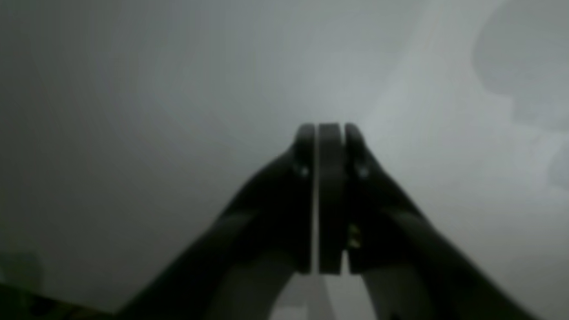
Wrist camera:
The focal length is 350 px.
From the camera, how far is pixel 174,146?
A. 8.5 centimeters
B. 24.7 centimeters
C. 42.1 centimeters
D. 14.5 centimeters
B
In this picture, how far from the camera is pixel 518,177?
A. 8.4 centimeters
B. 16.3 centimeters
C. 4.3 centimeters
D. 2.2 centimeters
B
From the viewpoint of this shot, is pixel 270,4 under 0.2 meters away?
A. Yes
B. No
B
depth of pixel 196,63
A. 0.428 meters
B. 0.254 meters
B
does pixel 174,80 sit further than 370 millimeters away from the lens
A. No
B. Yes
A
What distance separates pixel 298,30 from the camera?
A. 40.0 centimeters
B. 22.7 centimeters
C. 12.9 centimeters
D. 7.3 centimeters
B
